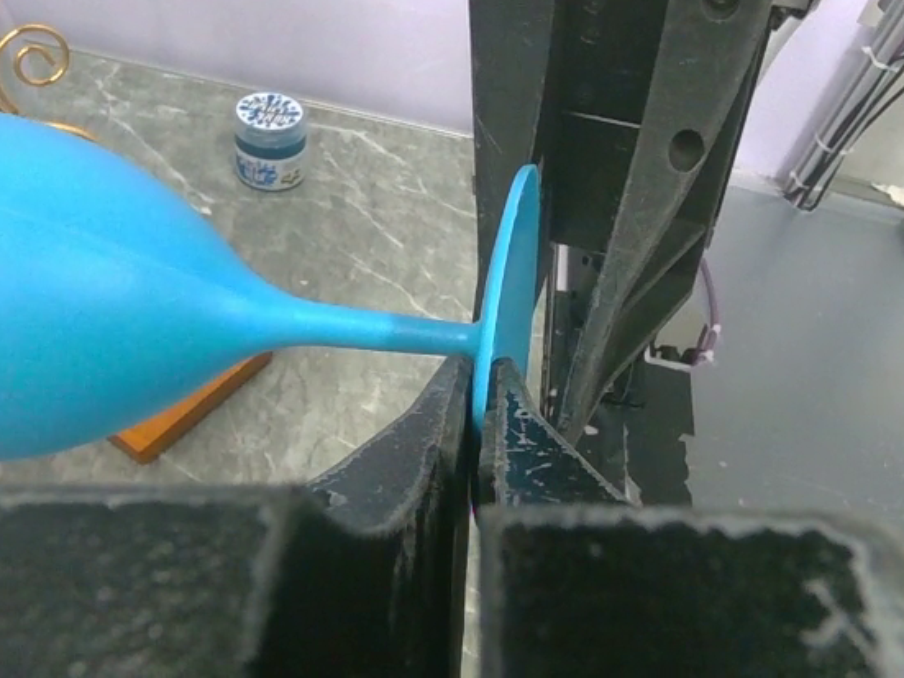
**Question:** narrower than 3 centimetres, the small jar?
**Answer:** no

**Question:** Give me the longest visible dimension of the small jar. Tell me briefly.
**Answer:** Around 8.9 centimetres, longest side.

**Question:** What's the range from the camera to the small jar? Tell me briefly.
**Answer:** Estimated at 63.9 centimetres.

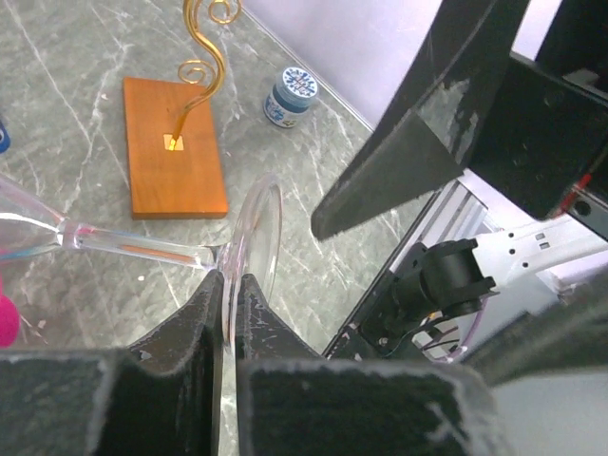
**Question:** What's the range from the camera to the stem at (91, 237)? Tell me briefly.
**Answer:** Estimated at 16.2 centimetres.

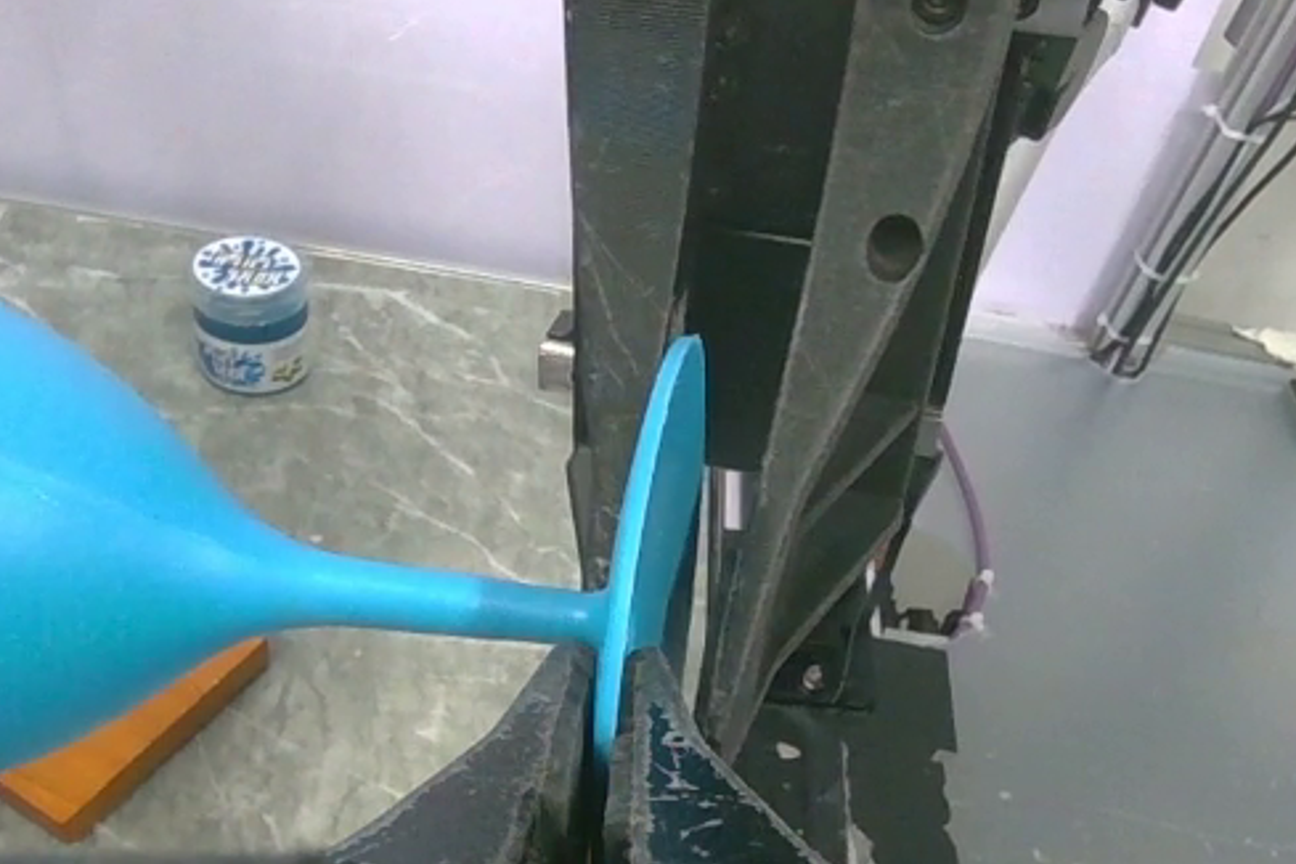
**Question:** What's the range from the camera to the small jar? Tell me briefly.
**Answer:** Estimated at 63.2 centimetres.

